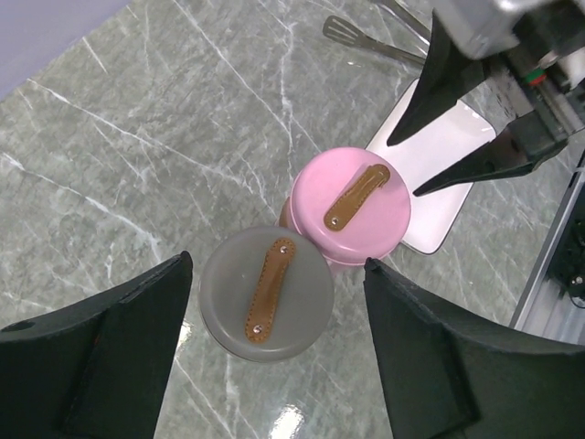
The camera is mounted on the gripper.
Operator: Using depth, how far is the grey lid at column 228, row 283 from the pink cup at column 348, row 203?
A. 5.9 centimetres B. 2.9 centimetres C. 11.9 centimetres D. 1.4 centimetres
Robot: C. 11.9 centimetres
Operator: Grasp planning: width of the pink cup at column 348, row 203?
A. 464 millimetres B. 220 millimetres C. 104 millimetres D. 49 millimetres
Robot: C. 104 millimetres
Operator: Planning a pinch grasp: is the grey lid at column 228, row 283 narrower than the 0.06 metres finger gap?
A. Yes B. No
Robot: B. No
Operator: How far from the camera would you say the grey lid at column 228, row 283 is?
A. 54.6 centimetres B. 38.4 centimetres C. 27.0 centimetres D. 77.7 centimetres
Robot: C. 27.0 centimetres
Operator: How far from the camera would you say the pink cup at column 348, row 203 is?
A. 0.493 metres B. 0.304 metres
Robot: B. 0.304 metres
